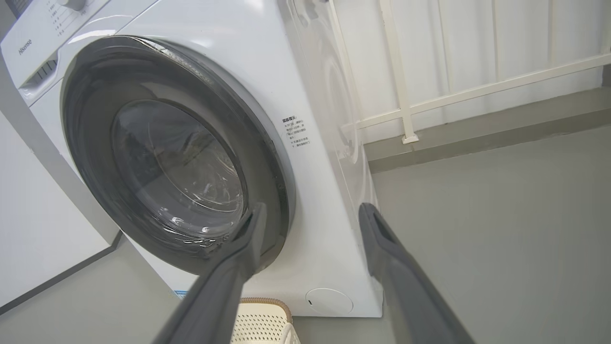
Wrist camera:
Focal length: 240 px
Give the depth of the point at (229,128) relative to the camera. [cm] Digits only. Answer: 31.2
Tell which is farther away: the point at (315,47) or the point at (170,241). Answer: point at (170,241)
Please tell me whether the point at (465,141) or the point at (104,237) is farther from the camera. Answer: point at (104,237)
